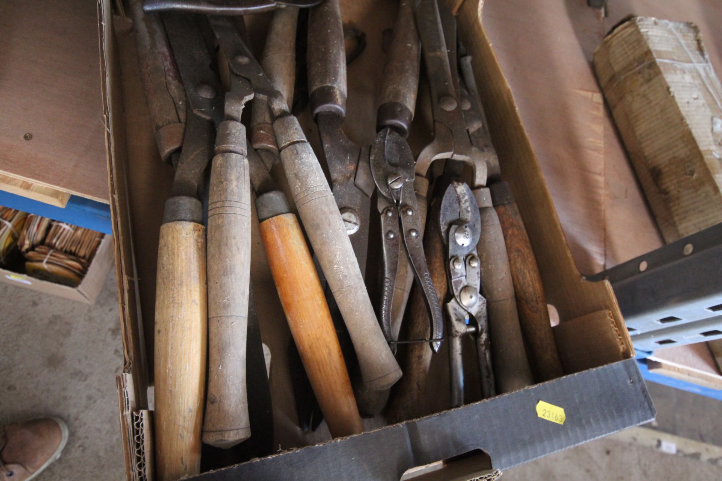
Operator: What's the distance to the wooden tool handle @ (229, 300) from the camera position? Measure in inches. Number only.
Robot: 16.1
